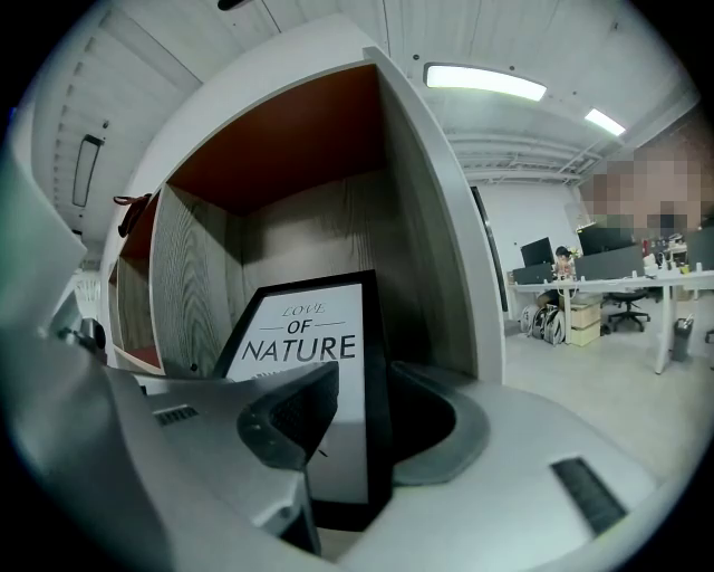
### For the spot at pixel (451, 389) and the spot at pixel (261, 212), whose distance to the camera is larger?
the spot at pixel (261, 212)

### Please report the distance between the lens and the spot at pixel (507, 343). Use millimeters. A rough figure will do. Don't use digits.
two thousand five millimetres

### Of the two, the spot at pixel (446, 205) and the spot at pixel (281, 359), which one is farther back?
the spot at pixel (281, 359)

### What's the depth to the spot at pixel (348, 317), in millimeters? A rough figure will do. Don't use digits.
one hundred thirty-nine millimetres

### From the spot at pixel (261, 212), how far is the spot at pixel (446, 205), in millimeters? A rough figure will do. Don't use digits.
two hundred seventy-one millimetres

